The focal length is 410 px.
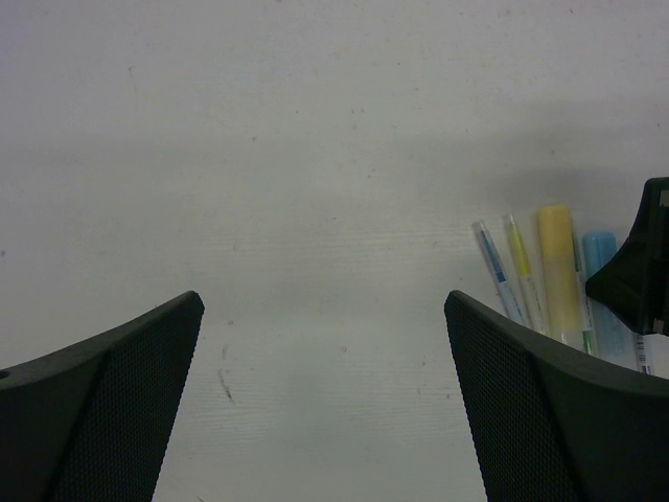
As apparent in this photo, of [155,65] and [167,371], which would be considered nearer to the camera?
[167,371]

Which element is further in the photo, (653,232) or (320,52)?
(320,52)

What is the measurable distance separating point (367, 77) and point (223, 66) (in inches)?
4.91

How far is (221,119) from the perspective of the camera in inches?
13.49

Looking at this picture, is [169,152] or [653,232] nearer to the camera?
[653,232]

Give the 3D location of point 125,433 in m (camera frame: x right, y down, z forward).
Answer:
(-0.053, 0.044, 0.099)

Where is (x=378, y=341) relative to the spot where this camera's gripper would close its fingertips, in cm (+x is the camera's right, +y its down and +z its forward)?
(3.8, 4.5, 17.9)

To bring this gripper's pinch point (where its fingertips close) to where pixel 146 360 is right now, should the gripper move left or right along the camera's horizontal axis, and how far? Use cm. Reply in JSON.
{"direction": "left", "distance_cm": 4.4}

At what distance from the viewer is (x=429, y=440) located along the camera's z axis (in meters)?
0.320

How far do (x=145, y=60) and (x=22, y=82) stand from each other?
0.104m

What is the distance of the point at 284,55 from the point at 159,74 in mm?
108

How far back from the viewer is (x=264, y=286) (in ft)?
1.078

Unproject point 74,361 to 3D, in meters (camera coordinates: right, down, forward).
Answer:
(-0.058, 0.023, 0.087)

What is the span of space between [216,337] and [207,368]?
25 millimetres

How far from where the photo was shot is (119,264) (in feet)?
1.070

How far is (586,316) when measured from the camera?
1.083ft

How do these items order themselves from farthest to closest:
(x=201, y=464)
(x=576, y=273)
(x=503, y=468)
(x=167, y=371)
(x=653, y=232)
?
(x=576, y=273)
(x=201, y=464)
(x=653, y=232)
(x=167, y=371)
(x=503, y=468)

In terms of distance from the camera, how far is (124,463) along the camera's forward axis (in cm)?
9.9

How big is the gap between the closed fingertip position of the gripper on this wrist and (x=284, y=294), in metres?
0.184

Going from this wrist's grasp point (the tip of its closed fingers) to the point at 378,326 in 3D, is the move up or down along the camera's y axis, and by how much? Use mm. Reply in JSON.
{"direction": "down", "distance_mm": 34}

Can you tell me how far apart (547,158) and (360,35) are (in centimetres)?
19.6

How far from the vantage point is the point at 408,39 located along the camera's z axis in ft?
1.173

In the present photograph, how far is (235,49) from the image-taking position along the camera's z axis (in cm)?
35.1

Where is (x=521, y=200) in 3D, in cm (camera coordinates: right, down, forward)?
(15.3, -4.6, 34.5)

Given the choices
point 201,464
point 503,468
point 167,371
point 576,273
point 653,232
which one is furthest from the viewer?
point 576,273

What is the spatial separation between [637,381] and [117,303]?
0.342 metres

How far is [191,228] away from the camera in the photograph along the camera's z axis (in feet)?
1.088
